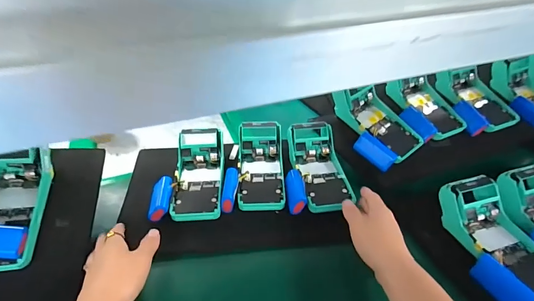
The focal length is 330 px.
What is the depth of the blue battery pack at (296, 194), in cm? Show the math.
Edge pixels: (293, 169), (299, 213)
Real size ≈ 7.0 cm
Apparent size = √((299 − 293)² + (213 − 169)²) = 44 px
Distance = focal length × real size / apparent size = 330 × 7.0 / 44 = 52.5 cm
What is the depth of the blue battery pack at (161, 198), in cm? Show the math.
Edge pixels: (165, 175), (155, 221)
Real size ≈ 7.2 cm
Apparent size = √((165 − 155)² + (221 − 175)²) = 47 px
Distance = focal length × real size / apparent size = 330 × 7.2 / 47 = 50.6 cm
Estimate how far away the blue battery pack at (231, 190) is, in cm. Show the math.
Edge pixels: (234, 167), (226, 213)
Real size ≈ 7.2 cm
Apparent size = √((234 − 226)² + (213 − 167)²) = 47 px
Distance = focal length × real size / apparent size = 330 × 7.2 / 47 = 50.6 cm
